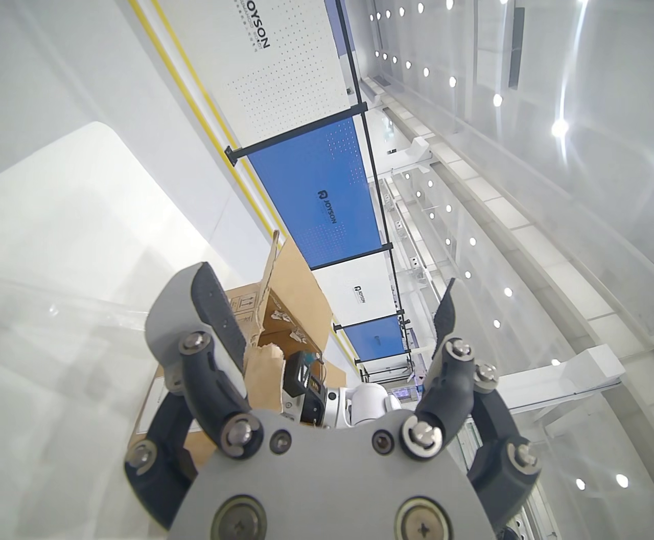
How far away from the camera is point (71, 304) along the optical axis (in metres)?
0.273

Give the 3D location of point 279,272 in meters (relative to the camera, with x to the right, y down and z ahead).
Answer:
(-0.098, 0.005, 0.454)

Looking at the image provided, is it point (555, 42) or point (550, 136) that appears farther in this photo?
point (550, 136)

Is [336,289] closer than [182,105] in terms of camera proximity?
No

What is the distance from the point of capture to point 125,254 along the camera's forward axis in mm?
356

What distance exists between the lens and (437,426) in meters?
0.062

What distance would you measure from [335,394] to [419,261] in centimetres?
663.4

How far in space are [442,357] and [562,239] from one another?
6.103 m

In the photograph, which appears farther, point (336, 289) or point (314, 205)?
point (336, 289)

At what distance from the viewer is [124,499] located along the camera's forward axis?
26.0 cm

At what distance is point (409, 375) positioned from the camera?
513.3 centimetres

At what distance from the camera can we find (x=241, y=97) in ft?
6.018

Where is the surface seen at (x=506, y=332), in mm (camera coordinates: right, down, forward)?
(4063, 1466, 5603)

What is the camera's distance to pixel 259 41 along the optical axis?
1589 millimetres

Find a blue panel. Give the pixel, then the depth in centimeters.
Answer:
(327, 204), 246.5 centimeters

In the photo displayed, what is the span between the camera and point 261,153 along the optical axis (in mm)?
2119

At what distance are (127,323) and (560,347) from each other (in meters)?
6.527

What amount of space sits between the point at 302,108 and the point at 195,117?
2.623 ft
